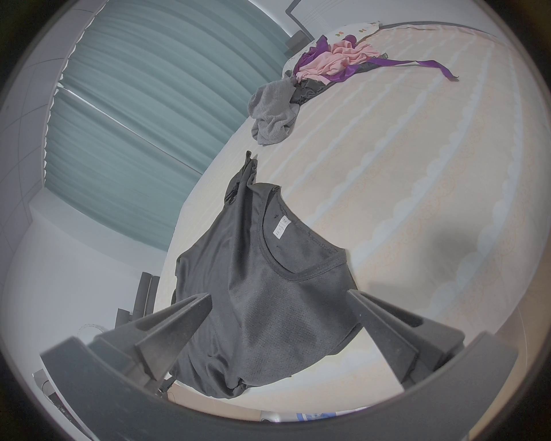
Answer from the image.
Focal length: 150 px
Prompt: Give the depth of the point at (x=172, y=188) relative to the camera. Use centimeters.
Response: Maybe 157.0 cm.

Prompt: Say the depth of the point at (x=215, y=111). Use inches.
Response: The depth is 46.4 in.

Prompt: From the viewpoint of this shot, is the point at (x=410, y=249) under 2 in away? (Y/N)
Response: N

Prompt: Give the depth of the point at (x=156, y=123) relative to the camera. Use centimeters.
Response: The depth is 105.4 cm.

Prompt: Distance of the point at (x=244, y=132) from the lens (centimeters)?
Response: Approximately 76.8 cm.

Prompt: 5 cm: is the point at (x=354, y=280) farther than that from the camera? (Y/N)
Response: Y

